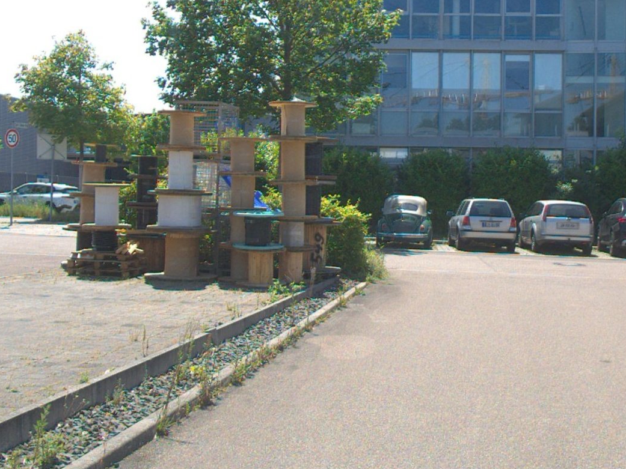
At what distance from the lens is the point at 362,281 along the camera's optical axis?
1718cm

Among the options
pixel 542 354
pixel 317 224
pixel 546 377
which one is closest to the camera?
pixel 546 377

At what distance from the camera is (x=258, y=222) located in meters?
15.0

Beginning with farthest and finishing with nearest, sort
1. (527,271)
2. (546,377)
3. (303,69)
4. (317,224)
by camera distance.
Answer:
1. (303,69)
2. (527,271)
3. (317,224)
4. (546,377)

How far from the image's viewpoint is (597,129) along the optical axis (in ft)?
140

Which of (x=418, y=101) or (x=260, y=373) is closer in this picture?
(x=260, y=373)

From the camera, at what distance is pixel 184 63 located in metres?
29.8

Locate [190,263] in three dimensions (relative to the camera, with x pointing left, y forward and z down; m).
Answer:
(1.98, 15.95, 0.45)

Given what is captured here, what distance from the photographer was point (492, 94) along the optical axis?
123 ft

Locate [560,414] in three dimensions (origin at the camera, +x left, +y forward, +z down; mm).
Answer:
(-1821, 7094, 1257)

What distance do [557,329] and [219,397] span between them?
5.49 m

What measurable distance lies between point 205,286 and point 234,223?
1397 mm

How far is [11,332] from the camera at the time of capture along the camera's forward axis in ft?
32.0

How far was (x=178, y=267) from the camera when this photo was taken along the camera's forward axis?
15931 millimetres

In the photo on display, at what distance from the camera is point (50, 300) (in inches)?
506

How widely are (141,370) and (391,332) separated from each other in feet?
14.5

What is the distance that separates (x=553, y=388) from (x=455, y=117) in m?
30.4

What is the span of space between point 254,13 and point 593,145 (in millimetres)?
15052

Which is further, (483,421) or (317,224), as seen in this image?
(317,224)

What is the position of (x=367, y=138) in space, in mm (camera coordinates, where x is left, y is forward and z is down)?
(-2129, 37625, -3564)

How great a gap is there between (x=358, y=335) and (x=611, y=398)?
12.8 feet

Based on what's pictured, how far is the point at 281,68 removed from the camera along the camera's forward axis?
2793 cm

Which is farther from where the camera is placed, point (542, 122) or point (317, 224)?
point (542, 122)
